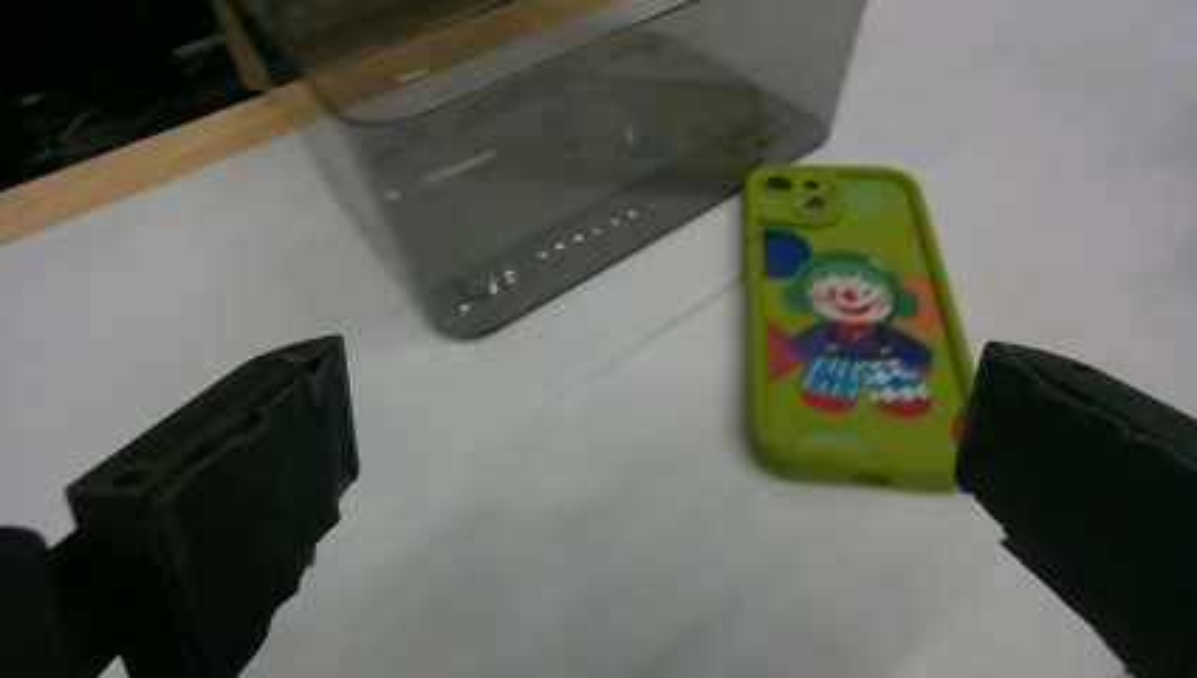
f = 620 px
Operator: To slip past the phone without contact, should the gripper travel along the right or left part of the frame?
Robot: left
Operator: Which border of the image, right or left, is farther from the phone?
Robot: left
